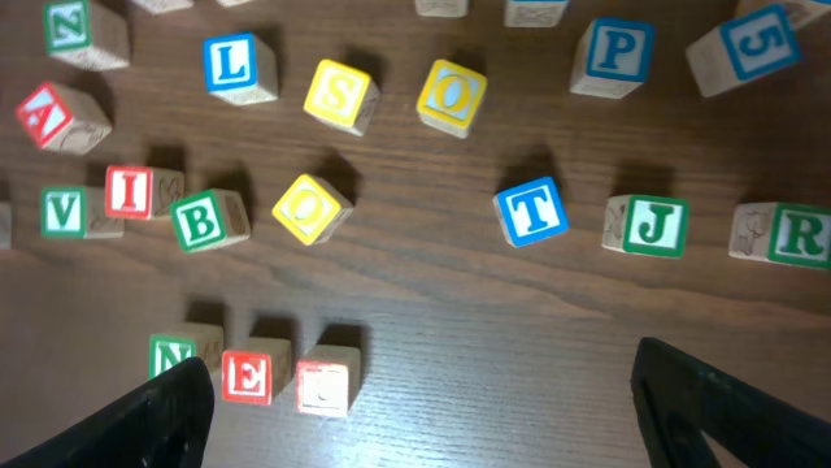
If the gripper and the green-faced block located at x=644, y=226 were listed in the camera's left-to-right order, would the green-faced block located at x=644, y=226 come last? yes
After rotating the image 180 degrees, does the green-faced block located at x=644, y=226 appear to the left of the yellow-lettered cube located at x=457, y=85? yes
